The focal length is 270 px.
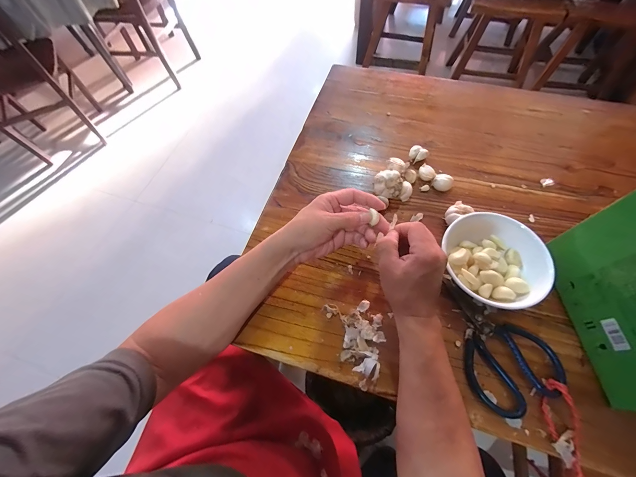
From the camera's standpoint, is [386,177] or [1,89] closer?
[386,177]

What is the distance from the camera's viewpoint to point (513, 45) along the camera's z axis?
2008 millimetres

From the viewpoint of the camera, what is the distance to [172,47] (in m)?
1.91

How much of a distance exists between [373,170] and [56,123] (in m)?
2.29

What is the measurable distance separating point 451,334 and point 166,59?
2.32m

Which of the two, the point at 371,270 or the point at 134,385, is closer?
the point at 134,385

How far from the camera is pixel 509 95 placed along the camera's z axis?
24.04 inches

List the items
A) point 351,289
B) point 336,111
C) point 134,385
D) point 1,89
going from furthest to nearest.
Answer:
point 1,89 → point 336,111 → point 351,289 → point 134,385

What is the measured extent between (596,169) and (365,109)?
1.509ft

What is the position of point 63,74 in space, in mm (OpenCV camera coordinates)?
(-1394, -896, 1475)

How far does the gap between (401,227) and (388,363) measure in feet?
0.63

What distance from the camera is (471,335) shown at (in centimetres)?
38.1

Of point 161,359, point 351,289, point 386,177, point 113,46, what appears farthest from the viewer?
point 113,46

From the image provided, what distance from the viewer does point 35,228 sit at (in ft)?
4.62

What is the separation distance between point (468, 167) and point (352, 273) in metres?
0.32

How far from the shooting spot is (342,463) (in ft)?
1.73

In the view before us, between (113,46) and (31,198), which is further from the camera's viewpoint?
(113,46)

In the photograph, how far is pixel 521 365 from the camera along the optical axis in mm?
360

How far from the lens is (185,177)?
1514mm

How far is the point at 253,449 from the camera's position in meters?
0.44

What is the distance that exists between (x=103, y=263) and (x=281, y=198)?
51.39 inches

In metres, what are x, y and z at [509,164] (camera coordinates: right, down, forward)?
(0.374, -0.144, 0.526)

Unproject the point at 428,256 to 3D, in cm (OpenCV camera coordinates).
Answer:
(13.4, 2.2, 32.6)
